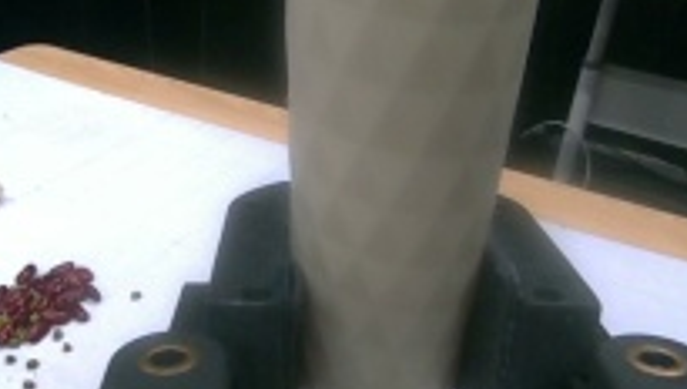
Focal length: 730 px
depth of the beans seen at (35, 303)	0.375 m
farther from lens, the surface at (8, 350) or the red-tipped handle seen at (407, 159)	the surface at (8, 350)
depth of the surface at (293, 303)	0.083 m
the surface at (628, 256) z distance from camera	0.460 m
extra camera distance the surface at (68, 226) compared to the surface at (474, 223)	0.367 m
